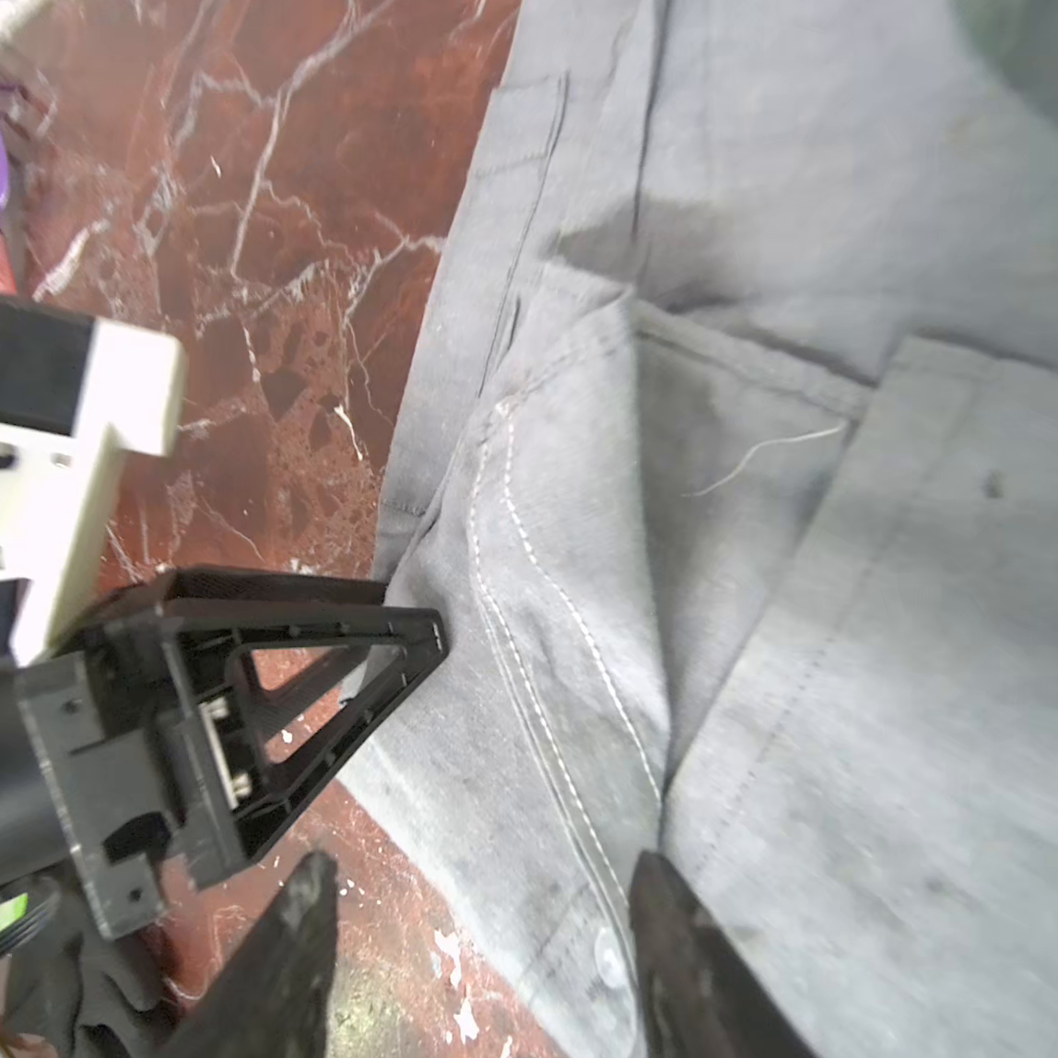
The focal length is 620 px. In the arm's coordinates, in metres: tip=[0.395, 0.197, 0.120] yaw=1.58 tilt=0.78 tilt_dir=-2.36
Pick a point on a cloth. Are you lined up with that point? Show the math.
Cloth: at (827, 192)
Going straight down, the gripper lands at: (627, 765)
Error right in the picture: about 0.045 m
Error up in the picture: about 0.122 m
Picture right, in the arm's axes = (cos(yaw), sin(yaw)) = (cos(1.58), sin(1.58)) = (-0.009, 1.000)
Picture up, in the arm's axes = (-sin(yaw), cos(yaw)) = (-1.000, -0.009)
Move = error right * picture right + error up * picture up = 0.045 * (-0.009, 1.000) + 0.122 * (-1.000, -0.009) = (-0.122, 0.044) m
Goal = tip + move = (0.395, 0.197) + (-0.122, 0.044) = (0.273, 0.241) m
Distance to move = sqrt((-0.122)^2 + 0.044^2) = 0.130 m
Lined up (within 0.02 m)? 0.130 >= 0.02, so no
